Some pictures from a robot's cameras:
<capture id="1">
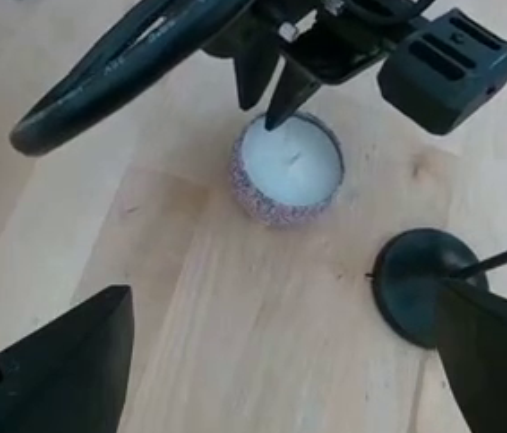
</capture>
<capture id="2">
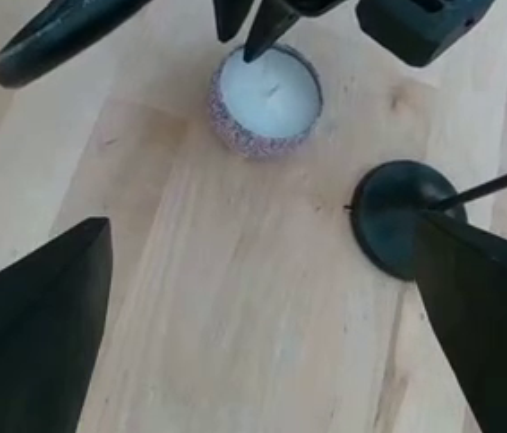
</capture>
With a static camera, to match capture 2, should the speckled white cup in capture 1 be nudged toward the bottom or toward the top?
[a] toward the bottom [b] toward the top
b

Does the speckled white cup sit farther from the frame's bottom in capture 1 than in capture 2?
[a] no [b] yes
a

